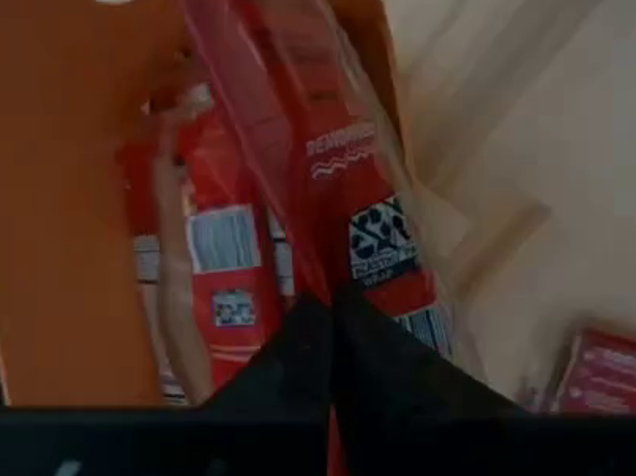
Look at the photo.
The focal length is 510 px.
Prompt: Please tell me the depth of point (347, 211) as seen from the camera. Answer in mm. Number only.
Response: 114

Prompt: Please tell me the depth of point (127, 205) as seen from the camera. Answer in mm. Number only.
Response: 263

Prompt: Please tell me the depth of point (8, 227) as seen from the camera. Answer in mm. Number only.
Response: 197

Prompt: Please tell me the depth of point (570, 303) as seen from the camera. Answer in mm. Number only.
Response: 231

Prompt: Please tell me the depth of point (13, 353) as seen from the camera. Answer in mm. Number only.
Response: 192

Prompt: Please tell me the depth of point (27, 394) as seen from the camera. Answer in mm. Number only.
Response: 195

